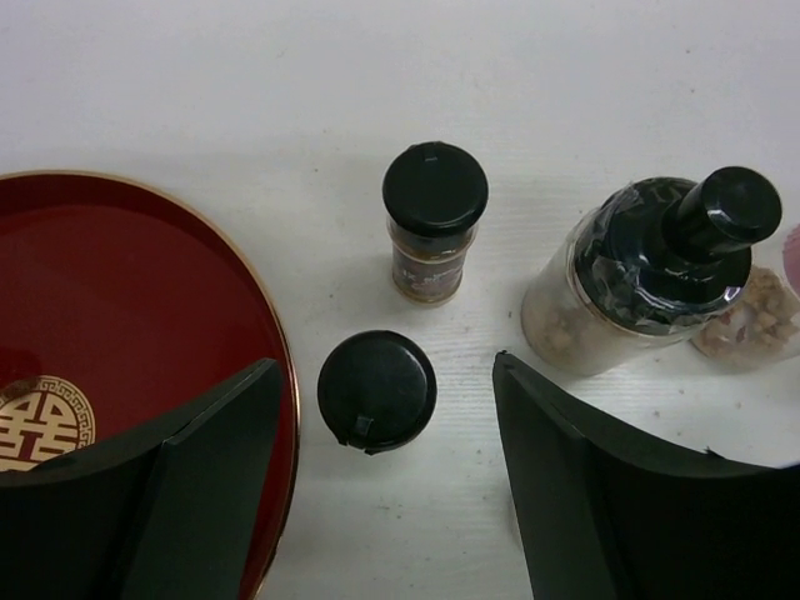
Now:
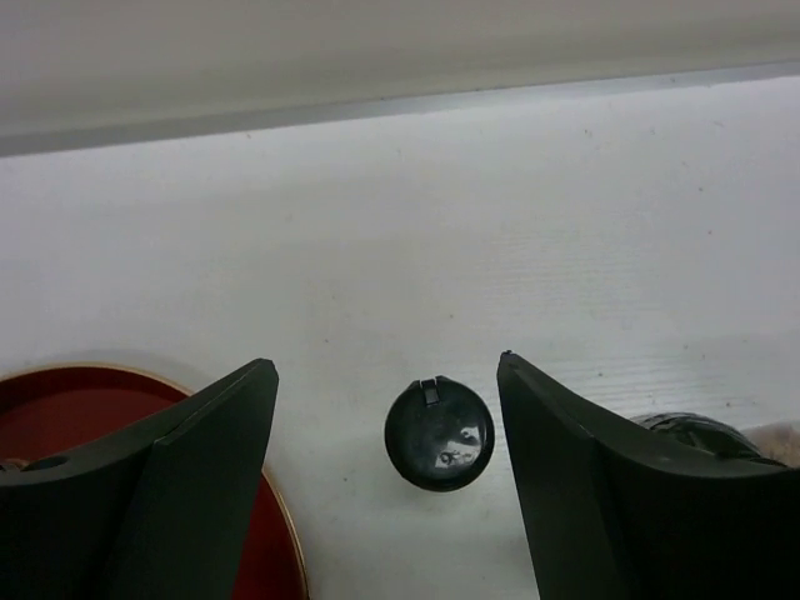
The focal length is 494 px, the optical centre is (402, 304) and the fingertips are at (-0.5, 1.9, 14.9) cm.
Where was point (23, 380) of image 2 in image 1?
[12, 185]
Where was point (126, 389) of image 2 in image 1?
[123, 207]
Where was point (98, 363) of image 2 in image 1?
[93, 171]
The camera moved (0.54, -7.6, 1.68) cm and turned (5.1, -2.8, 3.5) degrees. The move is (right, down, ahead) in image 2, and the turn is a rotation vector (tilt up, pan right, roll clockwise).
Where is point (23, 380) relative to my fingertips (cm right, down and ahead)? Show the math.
In image 1: (12, 185)
Lens distortion: small
With the camera's turn undone = (12, 185) rotated by (-5.1, 2.8, -3.5) degrees = (50, 256)
Shift in y = 256 - 380 = -124 px
Pixels from centre = 256 - 304 = -48 px
Depth = (focal length · move down - pixels from centre · move ahead) / shift = (494 · (-7.6) - (-48) · 1.68) / (-124) = (-3754.4 - (-80.64)) / (-124) = -3673.76 / (-124) = 29.6 cm
Right of the camera ≈ -23.1 cm
Down from the camera ≈ 4.6 cm
From the fingertips = (right, down, depth) - fingertips = (-23.1, 4.6, 29.6) - (-0.5, 1.9, 14.9) = (-22.6, 2.7, 14.7) cm
Between the fingers? no
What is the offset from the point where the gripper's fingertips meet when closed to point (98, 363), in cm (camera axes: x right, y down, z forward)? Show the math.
In image 1: (93, 171)
Lens distortion: small
With the camera's turn undone = (93, 171) rotated by (-5.1, 2.8, -3.5) degrees = (125, 238)
Shift in y = 238 - 363 = -125 px
Pixels from centre = 238 - 304 = -66 px
Depth = (focal length · move down - pixels from centre · move ahead) / shift = (494 · (-7.6) - (-66) · 1.68) / (-125) = (-3754.4 - (-110.88)) / (-125) = -3643.52 / (-125) = 29.1 cm
Right of the camera ≈ -18.2 cm
Down from the camera ≈ 3.5 cm
From the fingertips = (right, down, depth) - fingertips = (-18.2, 3.5, 29.1) - (-0.5, 1.9, 14.9) = (-17.7, 1.6, 14.2) cm
Between the fingers? no
